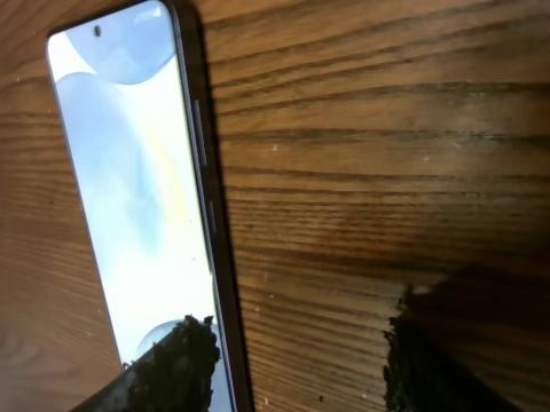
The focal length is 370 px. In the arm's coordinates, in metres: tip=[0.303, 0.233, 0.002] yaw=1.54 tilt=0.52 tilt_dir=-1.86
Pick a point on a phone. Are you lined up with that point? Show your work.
Phone: pixel (125, 55)
Spot straight below the gripper: (331, 312)
Offset right in the picture ≈ -0.067 m
Offset up in the picture ≈ 0.071 m
Picture right, in the arm's axes = (cos(yaw), sin(yaw)) = (cos(1.54), sin(1.54)) = (0.031, 1.000)
Picture up, in the arm's axes = (-sin(yaw), cos(yaw)) = (-1.000, 0.031)
Move = offset right * picture right + offset up * picture up = -0.067 * (0.031, 1.000) + 0.071 * (-1.000, 0.031) = (-0.073, -0.065) m
Target = tip + move = (0.303, 0.233) + (-0.073, -0.065) = (0.230, 0.168) m
Distance to move = sqrt((-0.073)^2 + (-0.065)^2) = 0.098 m
Lined up (within 0.02 m)? 0.098 >= 0.02, so no
